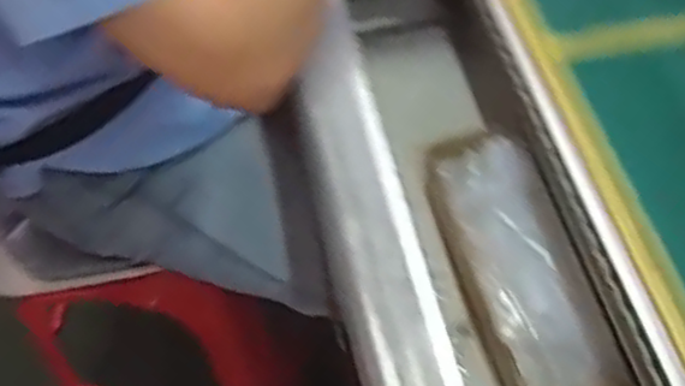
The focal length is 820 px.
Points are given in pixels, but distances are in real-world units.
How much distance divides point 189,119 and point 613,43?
38.8 cm

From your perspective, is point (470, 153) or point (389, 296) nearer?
point (389, 296)

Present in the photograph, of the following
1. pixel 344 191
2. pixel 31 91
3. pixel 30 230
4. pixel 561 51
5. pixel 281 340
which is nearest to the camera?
pixel 344 191

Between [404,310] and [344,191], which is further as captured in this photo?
[344,191]

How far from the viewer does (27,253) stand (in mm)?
856

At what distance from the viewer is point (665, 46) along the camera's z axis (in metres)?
0.562

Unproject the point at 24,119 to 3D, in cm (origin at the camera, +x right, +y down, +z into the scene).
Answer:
(-26.1, -6.0, 69.2)

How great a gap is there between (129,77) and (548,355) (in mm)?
424

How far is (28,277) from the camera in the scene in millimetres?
838

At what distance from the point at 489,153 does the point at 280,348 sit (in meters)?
0.625

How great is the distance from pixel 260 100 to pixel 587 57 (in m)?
0.228

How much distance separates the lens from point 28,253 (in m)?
0.857

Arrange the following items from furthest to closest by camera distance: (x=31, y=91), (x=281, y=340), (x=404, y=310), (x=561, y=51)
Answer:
(x=281, y=340) → (x=31, y=91) → (x=561, y=51) → (x=404, y=310)

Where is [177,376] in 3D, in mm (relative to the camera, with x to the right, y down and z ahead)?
(-311, 348, 1578)

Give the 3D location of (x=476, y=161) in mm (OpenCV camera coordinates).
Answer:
(100, -23, 611)

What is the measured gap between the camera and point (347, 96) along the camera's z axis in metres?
0.528

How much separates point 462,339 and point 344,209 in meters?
0.135

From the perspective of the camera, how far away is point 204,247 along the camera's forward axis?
761 mm

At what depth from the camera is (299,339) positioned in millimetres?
1150

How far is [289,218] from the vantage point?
0.759 metres

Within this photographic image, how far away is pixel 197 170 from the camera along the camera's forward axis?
764 millimetres

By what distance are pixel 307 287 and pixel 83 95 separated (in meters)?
0.254

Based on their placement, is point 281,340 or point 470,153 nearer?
point 470,153
